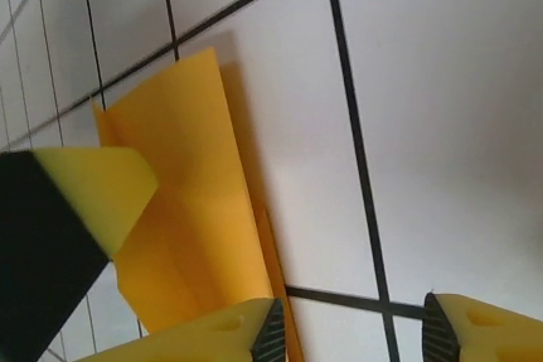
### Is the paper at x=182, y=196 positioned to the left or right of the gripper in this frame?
left

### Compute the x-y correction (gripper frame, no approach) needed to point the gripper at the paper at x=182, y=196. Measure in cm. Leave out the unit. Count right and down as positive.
[-6.7, 3.7]

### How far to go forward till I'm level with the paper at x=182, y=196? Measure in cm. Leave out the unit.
9.8

